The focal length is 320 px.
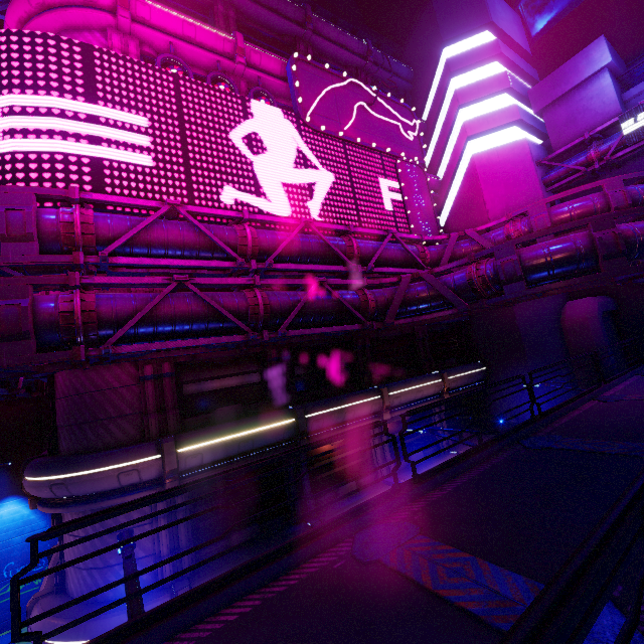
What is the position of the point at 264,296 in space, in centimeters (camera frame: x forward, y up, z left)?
(1134, 90, 204)

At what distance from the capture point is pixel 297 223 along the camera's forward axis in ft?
42.9

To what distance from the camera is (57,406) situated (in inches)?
477

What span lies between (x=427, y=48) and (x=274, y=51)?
12539 millimetres

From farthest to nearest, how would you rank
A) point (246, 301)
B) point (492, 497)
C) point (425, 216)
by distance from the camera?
point (425, 216), point (246, 301), point (492, 497)

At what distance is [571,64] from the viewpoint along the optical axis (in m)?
19.6

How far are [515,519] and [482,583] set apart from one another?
4.86 ft

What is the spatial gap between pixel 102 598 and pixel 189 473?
175 inches

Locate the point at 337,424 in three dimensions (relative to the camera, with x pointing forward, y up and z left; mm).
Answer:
(15133, -4800, -733)

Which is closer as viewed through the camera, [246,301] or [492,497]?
[492,497]

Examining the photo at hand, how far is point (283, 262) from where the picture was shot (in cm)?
1305

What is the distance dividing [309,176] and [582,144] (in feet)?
60.3

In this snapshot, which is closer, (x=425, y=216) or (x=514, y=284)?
(x=514, y=284)

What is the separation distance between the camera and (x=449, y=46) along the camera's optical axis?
2345 centimetres

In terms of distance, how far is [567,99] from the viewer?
20.2 meters

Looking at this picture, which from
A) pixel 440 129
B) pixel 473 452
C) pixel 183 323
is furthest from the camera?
pixel 440 129

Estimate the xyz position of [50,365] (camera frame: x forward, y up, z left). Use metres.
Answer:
(9.45, -1.29, 7.96)

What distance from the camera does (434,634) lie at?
288 cm

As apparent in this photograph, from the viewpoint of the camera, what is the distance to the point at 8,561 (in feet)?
58.6

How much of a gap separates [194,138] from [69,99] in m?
3.98

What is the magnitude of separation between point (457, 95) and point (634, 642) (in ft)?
91.8

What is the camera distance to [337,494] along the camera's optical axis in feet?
49.0

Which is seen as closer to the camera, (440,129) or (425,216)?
(425,216)
